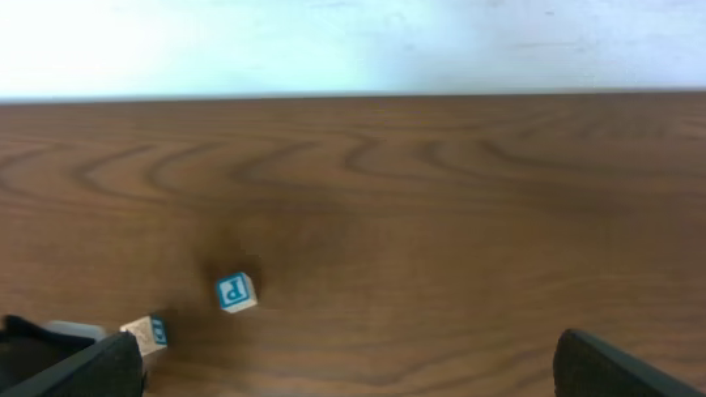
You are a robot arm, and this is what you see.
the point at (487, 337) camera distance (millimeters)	426
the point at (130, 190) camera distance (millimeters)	499
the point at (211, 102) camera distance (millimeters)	544
